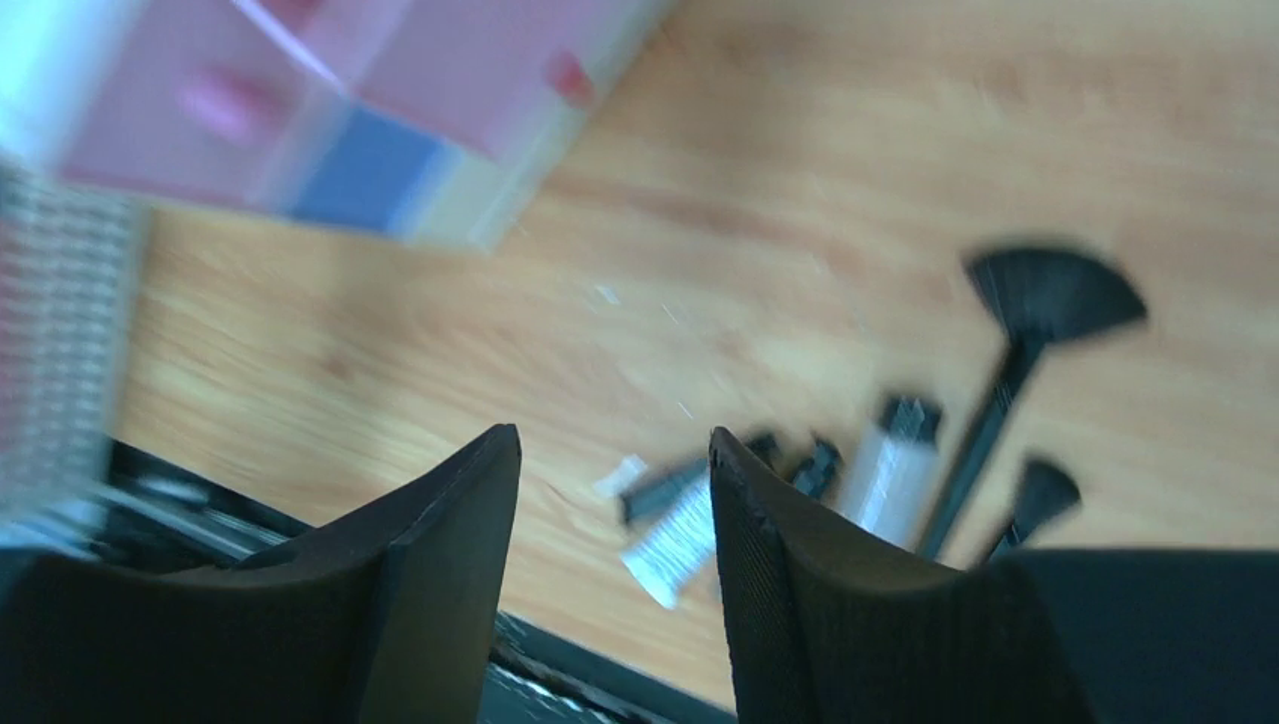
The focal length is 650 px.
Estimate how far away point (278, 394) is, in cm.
45.2
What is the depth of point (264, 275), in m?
0.450
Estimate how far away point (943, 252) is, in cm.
32.4
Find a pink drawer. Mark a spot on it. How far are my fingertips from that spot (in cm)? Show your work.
Where the fingertips would meet: pixel (607, 443), depth ≈ 14.9 cm
Pink drawer: pixel (210, 119), depth ≈ 20.1 cm
Forward = object depth - fingertip depth = 20.1 - 14.9 = 5.2 cm
Right of the fingertips ≈ -12.7 cm
Down from the fingertips ≈ -9.4 cm
Straight-line distance = √(forward² + right² + down²) = √(5.2² + (-12.7)² + (-9.4)²) = 16.6 cm
